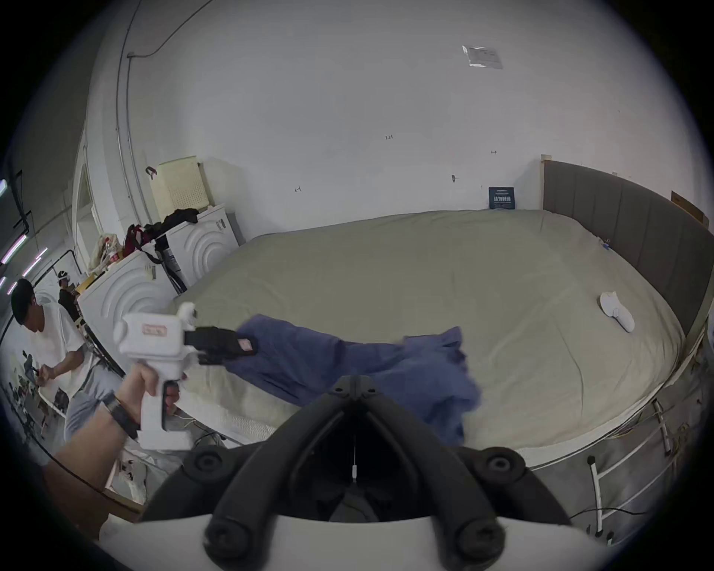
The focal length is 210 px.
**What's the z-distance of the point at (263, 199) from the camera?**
138.5 centimeters.

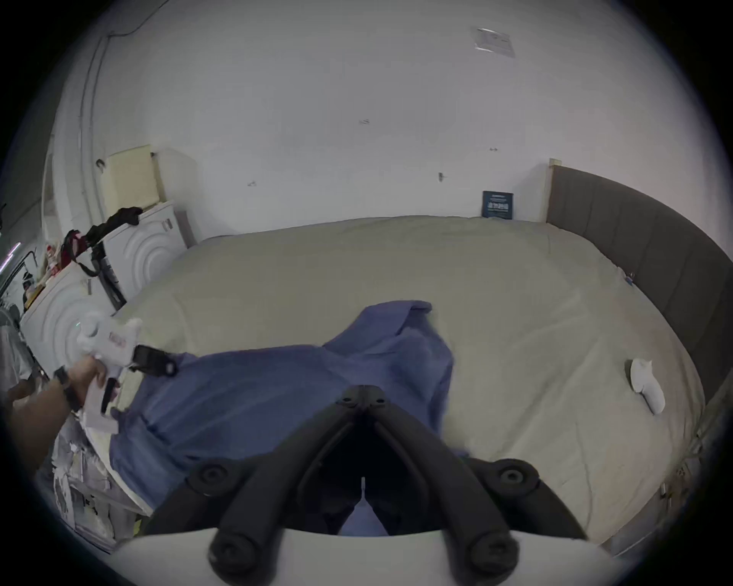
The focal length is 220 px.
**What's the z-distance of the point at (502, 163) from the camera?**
81.3 centimeters.

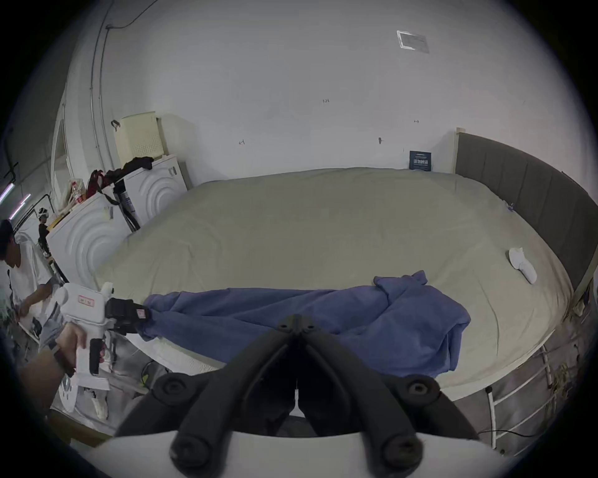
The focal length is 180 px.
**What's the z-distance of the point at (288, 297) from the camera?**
29.9 centimeters.

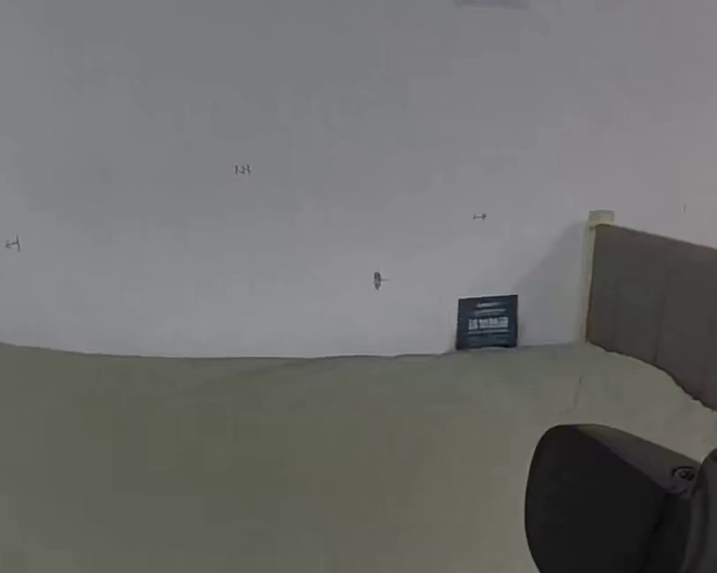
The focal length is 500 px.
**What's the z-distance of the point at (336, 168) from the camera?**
124.5 centimeters.

